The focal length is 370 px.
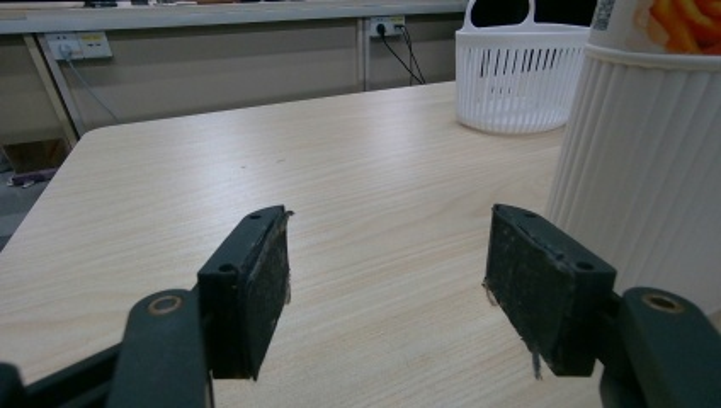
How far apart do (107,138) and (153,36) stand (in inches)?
45.20

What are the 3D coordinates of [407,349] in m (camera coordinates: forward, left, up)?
(0.166, -0.021, -0.065)

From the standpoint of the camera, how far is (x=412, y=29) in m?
1.732

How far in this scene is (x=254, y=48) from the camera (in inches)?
58.69

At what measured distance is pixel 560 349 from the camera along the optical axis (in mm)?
75

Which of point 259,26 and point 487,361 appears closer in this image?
point 487,361

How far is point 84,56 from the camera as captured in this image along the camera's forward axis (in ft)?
4.124

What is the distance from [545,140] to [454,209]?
0.184 meters

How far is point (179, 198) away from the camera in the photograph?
11.47 inches

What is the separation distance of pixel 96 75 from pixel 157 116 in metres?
0.230

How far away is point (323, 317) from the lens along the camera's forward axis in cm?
18.3

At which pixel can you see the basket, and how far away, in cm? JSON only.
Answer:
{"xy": [519, 77], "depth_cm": 35.9}

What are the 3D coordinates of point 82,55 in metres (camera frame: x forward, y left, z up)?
(1.254, 0.953, 0.511)

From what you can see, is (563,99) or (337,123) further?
(337,123)

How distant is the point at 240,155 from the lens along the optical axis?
365 millimetres

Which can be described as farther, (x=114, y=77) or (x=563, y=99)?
(x=114, y=77)

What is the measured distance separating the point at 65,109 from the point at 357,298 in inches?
62.04

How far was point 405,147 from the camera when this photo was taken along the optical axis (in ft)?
1.236
